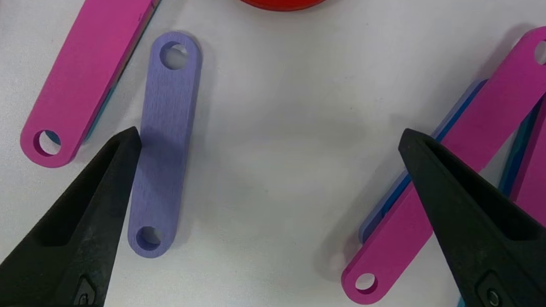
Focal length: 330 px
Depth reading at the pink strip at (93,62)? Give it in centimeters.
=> 11.2
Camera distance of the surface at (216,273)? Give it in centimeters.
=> 14.3
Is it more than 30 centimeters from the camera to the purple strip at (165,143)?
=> No
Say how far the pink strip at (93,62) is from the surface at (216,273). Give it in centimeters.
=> 9.7
